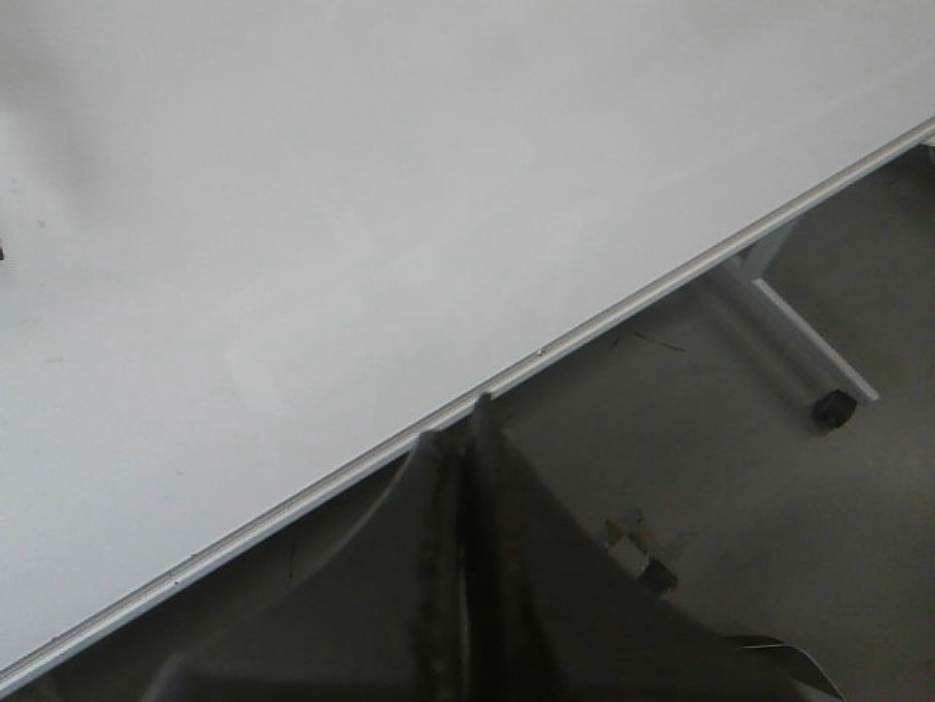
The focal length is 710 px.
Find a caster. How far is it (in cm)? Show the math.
Pixel: (833, 410)
Opposite edges: (818, 424), (847, 395)
Size in the image = √((847 - 818)² + (424 - 395)²) = 41 px
Real size ≈ 6.9 cm
Depth = focal length · real size / size in the image = 710 · 6.9 / 41 = 119.5 cm
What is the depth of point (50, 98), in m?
0.315
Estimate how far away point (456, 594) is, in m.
0.077
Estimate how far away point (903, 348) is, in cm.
134.1
